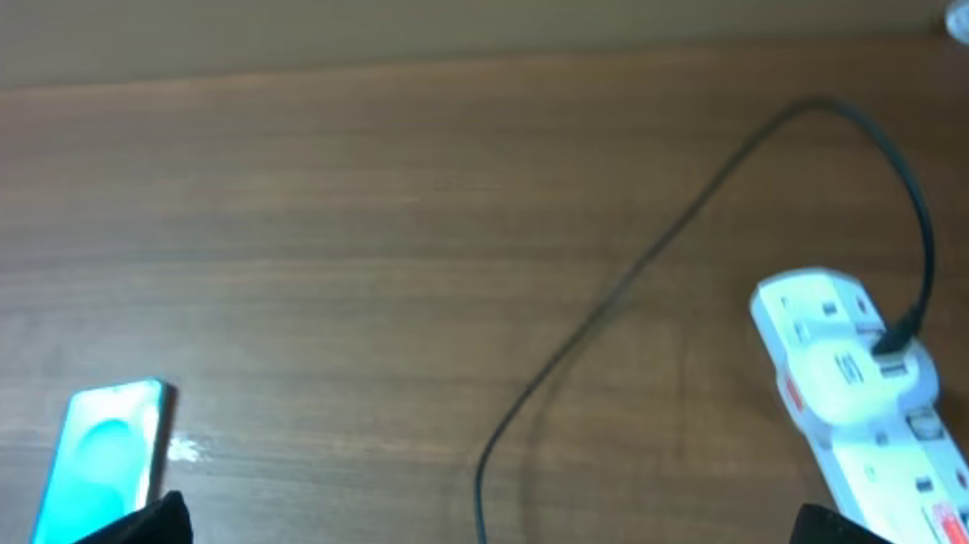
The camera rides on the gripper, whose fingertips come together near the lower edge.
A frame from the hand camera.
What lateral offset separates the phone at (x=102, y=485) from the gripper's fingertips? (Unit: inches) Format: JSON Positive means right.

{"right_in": -9.5}

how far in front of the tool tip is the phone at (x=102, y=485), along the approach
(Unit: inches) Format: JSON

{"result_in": 8.9}

